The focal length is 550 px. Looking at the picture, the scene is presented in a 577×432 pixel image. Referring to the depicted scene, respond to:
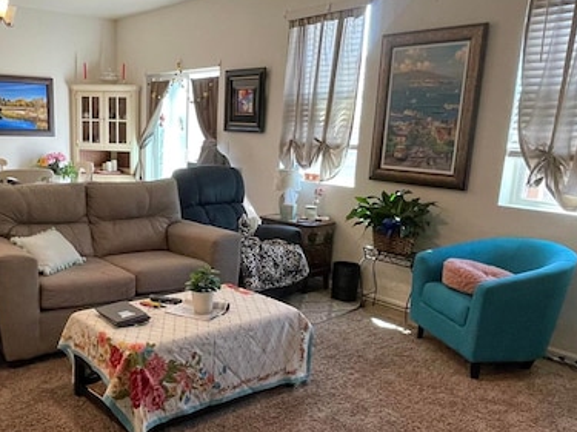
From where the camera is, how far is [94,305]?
313cm

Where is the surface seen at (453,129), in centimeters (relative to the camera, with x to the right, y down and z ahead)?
(112, -59, 408)

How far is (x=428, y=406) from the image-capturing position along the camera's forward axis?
2880 millimetres

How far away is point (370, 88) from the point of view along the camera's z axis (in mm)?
4583

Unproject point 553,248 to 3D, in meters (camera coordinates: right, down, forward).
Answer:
(1.55, 0.20, 3.52)

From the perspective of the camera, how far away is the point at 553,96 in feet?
11.9

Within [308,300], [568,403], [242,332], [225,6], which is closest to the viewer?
[242,332]

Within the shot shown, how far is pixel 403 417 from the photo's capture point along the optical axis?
274cm

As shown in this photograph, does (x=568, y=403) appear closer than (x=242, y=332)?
No

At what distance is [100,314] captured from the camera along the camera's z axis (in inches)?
99.0

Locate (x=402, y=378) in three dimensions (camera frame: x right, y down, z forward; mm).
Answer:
(633, 933, 3180)

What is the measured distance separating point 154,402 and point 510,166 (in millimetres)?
2846

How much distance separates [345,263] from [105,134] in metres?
3.95

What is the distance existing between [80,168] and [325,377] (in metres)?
4.20

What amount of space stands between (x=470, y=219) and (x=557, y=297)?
920mm

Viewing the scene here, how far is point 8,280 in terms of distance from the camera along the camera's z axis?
2756 mm

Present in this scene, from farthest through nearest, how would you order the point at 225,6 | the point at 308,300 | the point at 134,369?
the point at 225,6, the point at 308,300, the point at 134,369

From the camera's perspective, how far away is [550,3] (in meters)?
3.62

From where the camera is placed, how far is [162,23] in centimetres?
650

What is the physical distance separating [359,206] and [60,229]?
7.57ft

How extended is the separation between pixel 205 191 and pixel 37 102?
3316mm

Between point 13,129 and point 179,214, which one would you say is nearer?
point 179,214

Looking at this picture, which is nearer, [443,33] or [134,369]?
[134,369]
